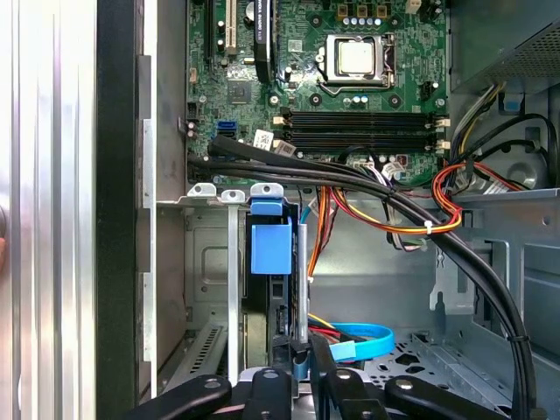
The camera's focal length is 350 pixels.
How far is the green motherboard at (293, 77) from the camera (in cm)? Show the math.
Real span ≈ 24.6 cm
Opposite edges: (186, 77), (445, 77)
Span in the image = 445 − 186 = 259 px
Depth = focal length × real span / span in the image = 350 × 24.6 / 259 = 33.2 cm
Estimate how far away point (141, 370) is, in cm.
17.0
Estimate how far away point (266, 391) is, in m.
0.098
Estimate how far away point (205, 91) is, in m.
0.321
